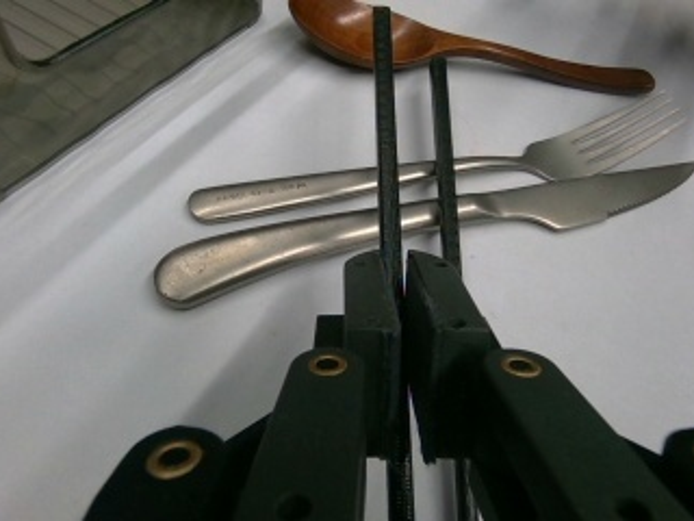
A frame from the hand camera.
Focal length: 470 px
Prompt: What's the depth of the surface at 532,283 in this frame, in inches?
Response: 6.3 in

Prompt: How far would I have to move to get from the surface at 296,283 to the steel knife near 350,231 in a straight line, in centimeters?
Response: 2.5 cm

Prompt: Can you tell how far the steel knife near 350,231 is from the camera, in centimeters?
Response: 15.3 cm

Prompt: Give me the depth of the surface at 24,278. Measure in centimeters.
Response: 13.2 cm

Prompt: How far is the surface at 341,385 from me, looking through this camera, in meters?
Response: 0.065 m

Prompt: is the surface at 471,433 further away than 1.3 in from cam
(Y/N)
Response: Y

